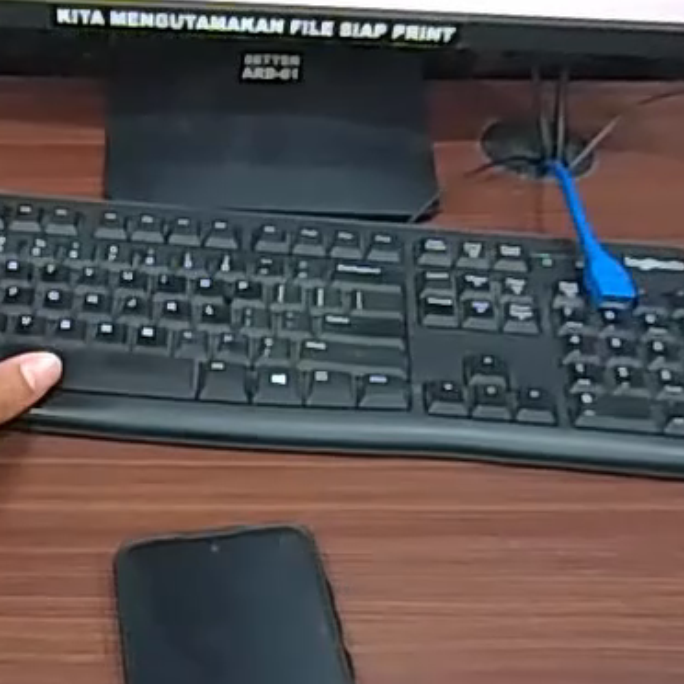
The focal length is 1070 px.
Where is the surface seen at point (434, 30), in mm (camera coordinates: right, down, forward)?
(47, -167, 602)

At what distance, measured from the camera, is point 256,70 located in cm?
65.5

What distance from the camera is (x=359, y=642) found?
1.330ft

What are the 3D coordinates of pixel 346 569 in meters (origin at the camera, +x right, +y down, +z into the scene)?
(0.001, 0.091, 0.428)

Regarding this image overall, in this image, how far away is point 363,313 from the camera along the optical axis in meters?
0.52

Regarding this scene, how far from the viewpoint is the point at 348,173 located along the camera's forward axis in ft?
2.02

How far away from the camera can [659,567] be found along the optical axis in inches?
17.94

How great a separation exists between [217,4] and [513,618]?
1.157 ft

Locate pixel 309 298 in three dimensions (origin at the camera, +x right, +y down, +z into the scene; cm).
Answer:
(-1.7, -2.0, 52.1)

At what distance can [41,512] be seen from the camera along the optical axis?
1.416 feet

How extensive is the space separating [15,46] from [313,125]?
219mm

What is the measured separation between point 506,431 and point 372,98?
0.27m

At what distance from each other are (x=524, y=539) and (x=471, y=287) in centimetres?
14.2

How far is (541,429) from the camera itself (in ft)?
1.58

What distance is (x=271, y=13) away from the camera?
0.59 metres

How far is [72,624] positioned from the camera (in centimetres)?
39.7

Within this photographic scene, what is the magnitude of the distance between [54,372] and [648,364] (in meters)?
0.27

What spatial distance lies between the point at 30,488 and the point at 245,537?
9.8 cm
